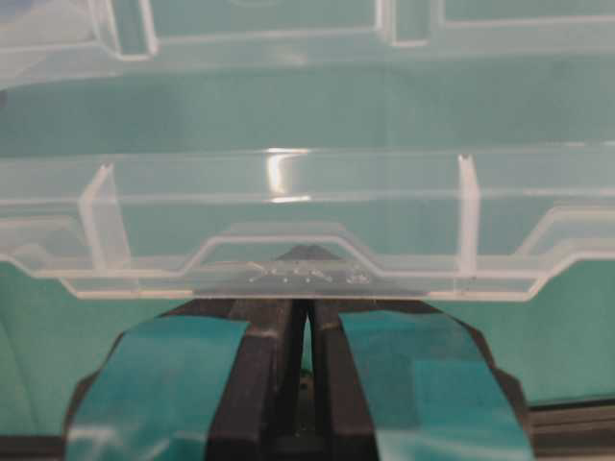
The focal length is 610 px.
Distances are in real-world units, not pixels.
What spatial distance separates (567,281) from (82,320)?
0.965ft

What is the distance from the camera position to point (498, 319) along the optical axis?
36.9 cm

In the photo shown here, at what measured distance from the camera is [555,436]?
399mm

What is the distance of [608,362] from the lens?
1.242 feet

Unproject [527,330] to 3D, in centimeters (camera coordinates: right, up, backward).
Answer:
(14.0, -6.4, -37.1)

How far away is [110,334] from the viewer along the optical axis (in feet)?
1.251

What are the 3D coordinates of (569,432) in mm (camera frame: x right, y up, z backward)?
(178, -135, -397)

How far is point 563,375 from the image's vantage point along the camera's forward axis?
382 millimetres

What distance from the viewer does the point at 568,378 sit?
38.4 centimetres

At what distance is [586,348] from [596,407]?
0.047 m

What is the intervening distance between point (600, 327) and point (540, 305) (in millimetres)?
41

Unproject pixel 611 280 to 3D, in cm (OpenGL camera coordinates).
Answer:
(18.5, -3.2, -35.8)

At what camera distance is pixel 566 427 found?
396 mm

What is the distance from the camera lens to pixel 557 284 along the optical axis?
360 mm

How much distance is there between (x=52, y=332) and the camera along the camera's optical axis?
1.254 ft

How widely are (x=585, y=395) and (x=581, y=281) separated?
0.082 metres
